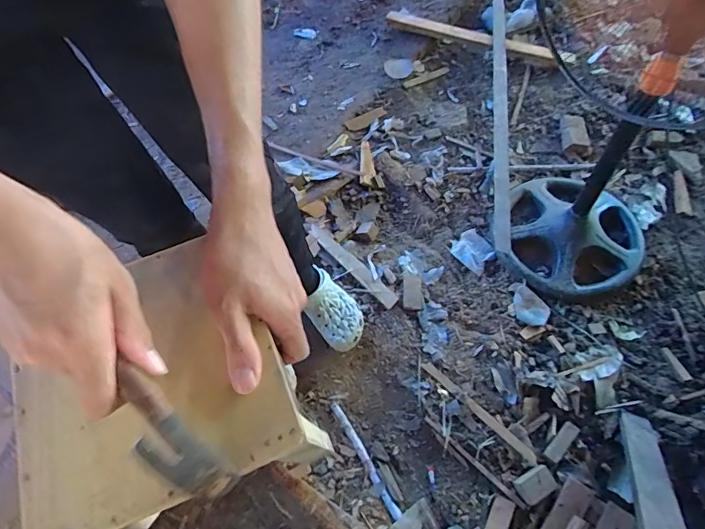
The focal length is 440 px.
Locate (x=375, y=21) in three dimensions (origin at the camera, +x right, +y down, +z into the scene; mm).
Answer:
(88, -906, 1634)

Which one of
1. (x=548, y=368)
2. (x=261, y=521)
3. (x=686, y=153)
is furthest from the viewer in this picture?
(x=686, y=153)

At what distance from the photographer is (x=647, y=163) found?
1.291m

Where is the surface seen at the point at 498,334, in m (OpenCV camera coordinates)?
(0.355, 0.172, 1.067)

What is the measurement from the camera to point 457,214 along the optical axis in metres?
1.281

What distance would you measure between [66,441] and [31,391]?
1.95 inches

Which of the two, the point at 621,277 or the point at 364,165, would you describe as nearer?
the point at 621,277

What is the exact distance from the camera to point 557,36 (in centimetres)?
173.4

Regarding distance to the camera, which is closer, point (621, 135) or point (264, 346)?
point (264, 346)

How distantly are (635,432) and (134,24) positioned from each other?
1.105 metres

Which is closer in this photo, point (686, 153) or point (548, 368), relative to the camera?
point (548, 368)

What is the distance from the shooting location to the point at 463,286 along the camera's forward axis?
117.9cm

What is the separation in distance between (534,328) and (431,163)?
1.969 ft

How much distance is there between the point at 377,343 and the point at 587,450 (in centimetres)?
51.3

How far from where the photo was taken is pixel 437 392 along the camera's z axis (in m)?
1.012

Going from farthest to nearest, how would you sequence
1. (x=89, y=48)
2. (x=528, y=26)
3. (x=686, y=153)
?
(x=528, y=26), (x=686, y=153), (x=89, y=48)

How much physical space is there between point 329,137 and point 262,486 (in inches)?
47.78

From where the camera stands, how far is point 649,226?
1215mm

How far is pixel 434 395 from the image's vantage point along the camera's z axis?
101.1 cm

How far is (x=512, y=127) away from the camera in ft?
4.754

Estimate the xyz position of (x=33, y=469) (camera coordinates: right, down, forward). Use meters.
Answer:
(-0.220, 0.142, 0.302)

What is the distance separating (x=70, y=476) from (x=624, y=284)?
1214mm

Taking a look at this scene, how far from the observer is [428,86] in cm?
154.6
